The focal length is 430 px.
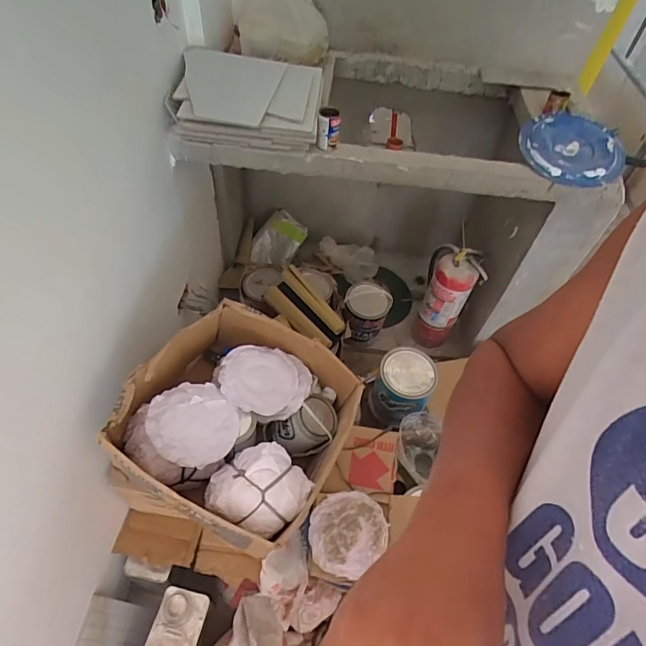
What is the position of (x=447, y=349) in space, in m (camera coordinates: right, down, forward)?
(0.485, 0.103, 1.679)

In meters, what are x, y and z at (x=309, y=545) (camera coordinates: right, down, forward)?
(-0.031, 0.488, 0.945)

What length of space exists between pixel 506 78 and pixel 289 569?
1510 mm

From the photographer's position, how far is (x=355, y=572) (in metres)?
0.899

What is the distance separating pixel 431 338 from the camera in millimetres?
1698

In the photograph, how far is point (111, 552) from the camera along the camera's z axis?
999 mm

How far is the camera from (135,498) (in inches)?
37.57

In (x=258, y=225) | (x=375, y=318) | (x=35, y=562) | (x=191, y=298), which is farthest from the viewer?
(x=258, y=225)

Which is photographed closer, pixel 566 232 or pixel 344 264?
pixel 566 232

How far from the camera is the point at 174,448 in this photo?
81.3 centimetres

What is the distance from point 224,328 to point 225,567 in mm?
582

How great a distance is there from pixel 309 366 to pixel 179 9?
0.854 metres

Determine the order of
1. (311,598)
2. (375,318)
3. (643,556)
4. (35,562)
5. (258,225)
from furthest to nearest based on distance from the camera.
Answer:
(258,225) → (375,318) → (311,598) → (35,562) → (643,556)

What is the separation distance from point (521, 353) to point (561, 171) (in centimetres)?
85.3

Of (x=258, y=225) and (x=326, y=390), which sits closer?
(x=326, y=390)

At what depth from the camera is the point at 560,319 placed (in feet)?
1.050

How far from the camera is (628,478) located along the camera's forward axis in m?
0.206

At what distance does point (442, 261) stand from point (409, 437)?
62.6 centimetres

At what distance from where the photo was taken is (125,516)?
1051 mm

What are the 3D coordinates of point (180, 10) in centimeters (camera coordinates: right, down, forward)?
(-31.9, -70.2, 96.7)

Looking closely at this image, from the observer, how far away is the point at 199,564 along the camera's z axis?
1.038 metres

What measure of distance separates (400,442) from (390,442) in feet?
0.074

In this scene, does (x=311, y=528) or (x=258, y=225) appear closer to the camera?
(x=311, y=528)
